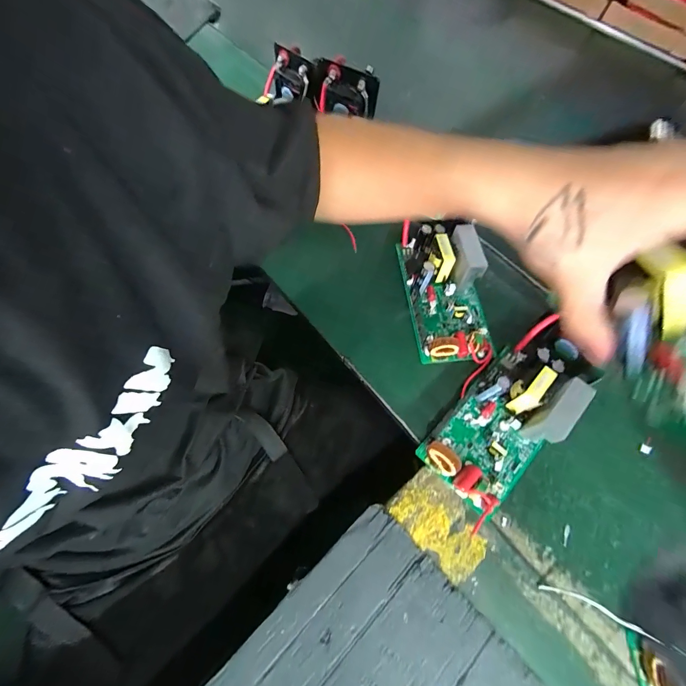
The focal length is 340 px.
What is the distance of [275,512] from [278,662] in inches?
7.42

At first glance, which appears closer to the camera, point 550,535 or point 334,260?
point 550,535

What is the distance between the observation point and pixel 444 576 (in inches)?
12.47

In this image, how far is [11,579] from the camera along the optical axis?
34.1 cm

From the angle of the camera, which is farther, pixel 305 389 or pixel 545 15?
pixel 545 15

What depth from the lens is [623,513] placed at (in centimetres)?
34.8

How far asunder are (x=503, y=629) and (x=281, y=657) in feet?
0.64

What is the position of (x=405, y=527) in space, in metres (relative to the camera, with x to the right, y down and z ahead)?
(0.062, 0.182, 0.333)

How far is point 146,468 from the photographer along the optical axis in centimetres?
34.2

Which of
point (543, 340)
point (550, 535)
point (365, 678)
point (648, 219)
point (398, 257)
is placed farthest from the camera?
point (398, 257)

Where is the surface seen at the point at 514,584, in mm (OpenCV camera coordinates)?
(163, 230, 319)

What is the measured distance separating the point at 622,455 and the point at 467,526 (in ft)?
0.62

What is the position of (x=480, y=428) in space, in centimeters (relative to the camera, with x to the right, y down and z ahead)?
(15.5, 9.7, 37.9)

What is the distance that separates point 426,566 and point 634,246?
30.8 centimetres

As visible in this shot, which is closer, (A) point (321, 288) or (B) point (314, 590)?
(B) point (314, 590)

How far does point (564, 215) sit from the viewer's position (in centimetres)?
18.7

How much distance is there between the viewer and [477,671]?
11.39 inches

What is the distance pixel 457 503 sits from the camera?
344 millimetres

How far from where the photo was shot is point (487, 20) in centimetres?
87.7

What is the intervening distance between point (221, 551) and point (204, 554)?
2.0cm

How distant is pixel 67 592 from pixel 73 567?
2.6 cm

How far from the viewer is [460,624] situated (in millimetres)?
301

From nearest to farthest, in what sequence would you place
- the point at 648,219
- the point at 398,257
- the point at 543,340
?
the point at 648,219
the point at 543,340
the point at 398,257
